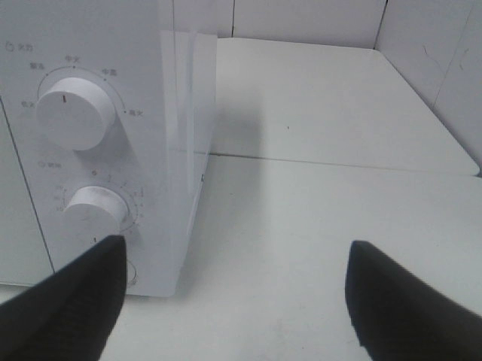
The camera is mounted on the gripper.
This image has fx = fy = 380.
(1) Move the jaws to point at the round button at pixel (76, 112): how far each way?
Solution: Left by 8.4 cm, up by 2.8 cm.
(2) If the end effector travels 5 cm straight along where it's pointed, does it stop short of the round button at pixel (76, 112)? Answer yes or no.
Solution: Yes.
